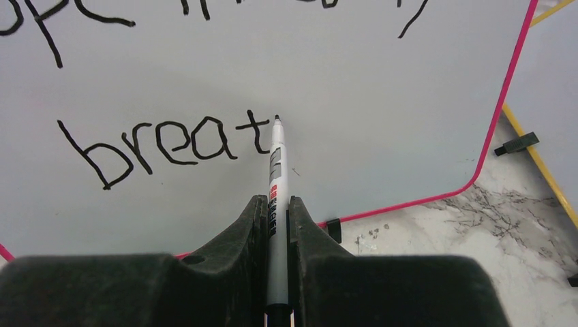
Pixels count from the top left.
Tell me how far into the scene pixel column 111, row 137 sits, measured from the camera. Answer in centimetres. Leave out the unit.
19.4
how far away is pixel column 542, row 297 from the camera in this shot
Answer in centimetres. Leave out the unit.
30.6
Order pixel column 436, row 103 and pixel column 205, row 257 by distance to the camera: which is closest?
pixel column 205, row 257
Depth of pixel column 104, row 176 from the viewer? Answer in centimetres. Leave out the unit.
21.0
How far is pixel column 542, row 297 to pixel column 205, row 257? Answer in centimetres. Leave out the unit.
38.5
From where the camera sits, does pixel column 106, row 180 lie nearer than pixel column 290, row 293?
no
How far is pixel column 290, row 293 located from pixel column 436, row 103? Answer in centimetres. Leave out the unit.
19.8
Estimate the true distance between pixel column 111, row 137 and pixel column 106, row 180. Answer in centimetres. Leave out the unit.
3.7
